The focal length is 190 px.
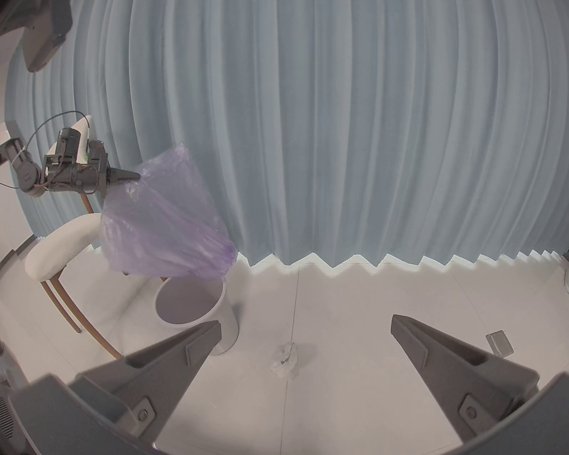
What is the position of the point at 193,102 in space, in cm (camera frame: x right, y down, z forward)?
(-34.4, -45.6, 58.0)

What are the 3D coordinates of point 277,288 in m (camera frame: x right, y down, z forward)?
(-0.033, 0.253, 0.758)

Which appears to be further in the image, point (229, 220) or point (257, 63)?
point (229, 220)

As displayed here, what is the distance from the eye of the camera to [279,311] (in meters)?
0.663

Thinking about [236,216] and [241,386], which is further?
[236,216]

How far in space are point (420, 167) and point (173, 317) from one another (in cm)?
94.8

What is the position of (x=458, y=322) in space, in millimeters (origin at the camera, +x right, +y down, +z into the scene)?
(621, 349, 447)

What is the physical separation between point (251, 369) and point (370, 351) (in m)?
0.375

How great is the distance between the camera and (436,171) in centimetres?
51.2

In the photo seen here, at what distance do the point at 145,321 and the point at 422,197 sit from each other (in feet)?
4.046

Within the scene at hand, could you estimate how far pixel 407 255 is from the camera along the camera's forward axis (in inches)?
28.84

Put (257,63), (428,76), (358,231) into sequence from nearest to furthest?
(428,76)
(257,63)
(358,231)

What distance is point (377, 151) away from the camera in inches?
21.76

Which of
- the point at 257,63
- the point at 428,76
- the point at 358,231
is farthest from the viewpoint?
the point at 358,231

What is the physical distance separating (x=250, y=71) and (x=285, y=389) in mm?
1006

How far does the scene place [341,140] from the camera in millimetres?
533

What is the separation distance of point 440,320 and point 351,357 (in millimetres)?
360

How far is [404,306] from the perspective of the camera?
1.878ft

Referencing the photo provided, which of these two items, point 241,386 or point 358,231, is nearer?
point 241,386

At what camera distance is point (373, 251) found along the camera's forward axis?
2.461 feet

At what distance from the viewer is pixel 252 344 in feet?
1.849

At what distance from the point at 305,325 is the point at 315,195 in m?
0.479

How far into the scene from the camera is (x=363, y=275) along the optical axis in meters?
0.742
